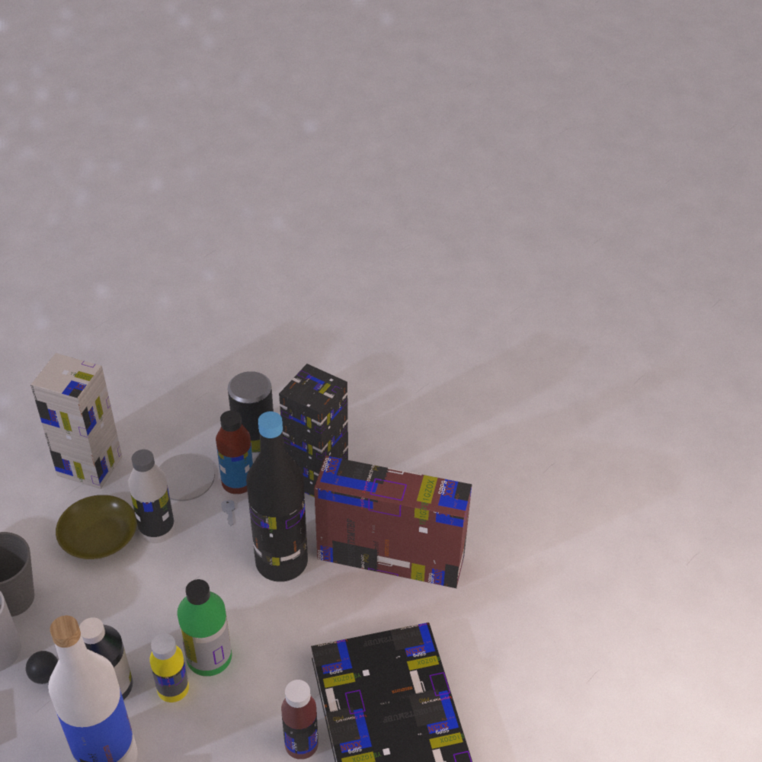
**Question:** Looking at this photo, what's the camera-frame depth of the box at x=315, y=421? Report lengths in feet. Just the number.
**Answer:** 5.4

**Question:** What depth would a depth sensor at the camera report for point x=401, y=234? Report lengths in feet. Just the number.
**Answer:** 7.3

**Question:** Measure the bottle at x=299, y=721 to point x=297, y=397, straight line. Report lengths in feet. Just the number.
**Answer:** 1.5

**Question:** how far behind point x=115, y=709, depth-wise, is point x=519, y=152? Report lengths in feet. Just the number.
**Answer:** 3.4

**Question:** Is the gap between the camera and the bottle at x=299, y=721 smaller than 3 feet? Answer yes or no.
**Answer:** No

